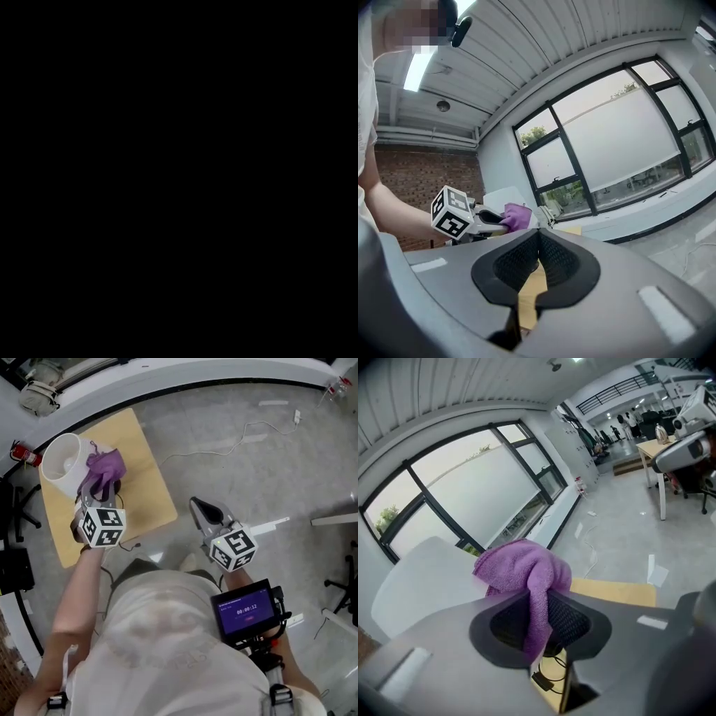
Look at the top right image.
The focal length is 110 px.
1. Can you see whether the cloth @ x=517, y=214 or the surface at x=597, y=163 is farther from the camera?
the surface at x=597, y=163
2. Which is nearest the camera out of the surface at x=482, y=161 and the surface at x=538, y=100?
the surface at x=538, y=100
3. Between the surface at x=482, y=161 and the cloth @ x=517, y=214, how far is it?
2.48 m
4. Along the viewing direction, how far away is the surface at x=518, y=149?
2.10 m
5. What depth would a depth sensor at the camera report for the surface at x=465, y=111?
1.61 m
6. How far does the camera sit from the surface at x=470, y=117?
1.84 m
